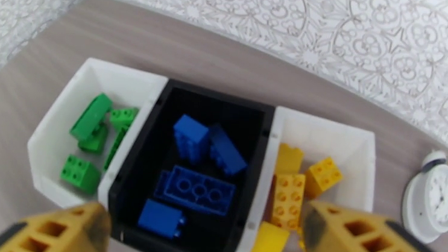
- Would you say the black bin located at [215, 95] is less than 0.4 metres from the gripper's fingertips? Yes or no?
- yes
